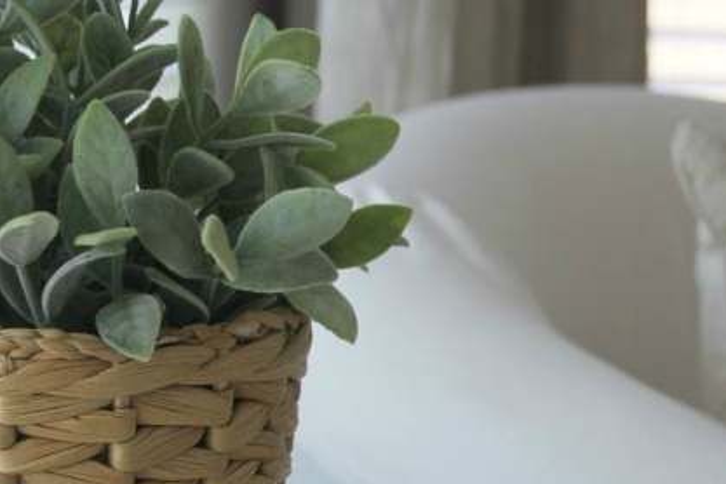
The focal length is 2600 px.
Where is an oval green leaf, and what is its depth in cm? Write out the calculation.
Location: (103, 164)
Edges: (96, 101), (110, 227)
Apparent span = √((110 - 96)² + (227 - 101)²) = 127 px
Real span ≈ 3.8 cm
Depth = focal length × real span / apparent span = 2600 × 3.8 / 127 = 77.8 cm
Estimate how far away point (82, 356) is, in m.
0.79
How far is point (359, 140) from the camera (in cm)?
87.1
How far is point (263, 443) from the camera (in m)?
0.86
